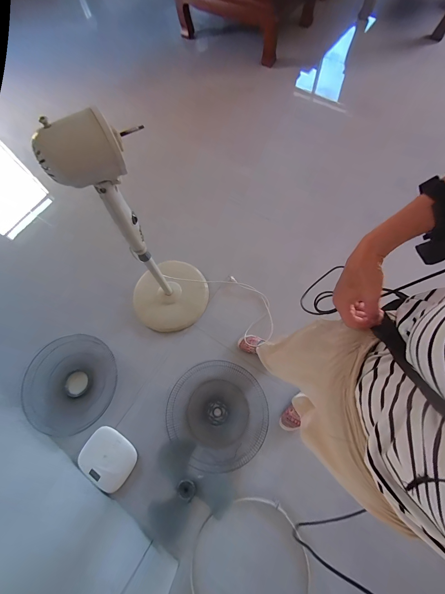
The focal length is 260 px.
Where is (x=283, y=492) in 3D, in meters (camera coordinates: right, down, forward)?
(0.242, 0.782, 1.027)

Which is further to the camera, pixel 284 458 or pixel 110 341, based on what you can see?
pixel 110 341

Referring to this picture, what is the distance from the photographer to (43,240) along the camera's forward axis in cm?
165.9

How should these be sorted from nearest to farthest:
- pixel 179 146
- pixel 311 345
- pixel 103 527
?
pixel 311 345 → pixel 103 527 → pixel 179 146

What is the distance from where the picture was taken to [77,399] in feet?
3.977

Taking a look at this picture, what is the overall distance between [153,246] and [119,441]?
991 mm

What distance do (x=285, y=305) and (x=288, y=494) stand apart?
81.7 cm

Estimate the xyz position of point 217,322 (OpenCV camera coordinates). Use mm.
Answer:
(-25, 135, 1328)

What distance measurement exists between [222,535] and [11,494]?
2.495 ft

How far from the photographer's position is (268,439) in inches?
43.75

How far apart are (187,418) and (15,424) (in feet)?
2.350

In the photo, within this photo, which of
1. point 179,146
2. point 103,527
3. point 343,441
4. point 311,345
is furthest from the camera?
point 179,146

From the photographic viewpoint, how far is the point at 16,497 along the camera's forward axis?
2.880 ft

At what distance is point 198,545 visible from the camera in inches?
38.28

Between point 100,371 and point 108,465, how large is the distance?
40.6 cm

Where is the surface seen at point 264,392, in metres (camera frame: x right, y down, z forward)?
(0.192, 0.439, 1.180)

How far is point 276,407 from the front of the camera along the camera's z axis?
45.32 inches

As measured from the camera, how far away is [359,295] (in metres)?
0.355

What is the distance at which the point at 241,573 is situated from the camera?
0.917m

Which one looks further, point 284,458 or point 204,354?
point 204,354

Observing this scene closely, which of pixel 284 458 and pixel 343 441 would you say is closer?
pixel 343 441

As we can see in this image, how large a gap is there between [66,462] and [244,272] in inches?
46.33

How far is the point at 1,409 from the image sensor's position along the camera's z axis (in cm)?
110.6
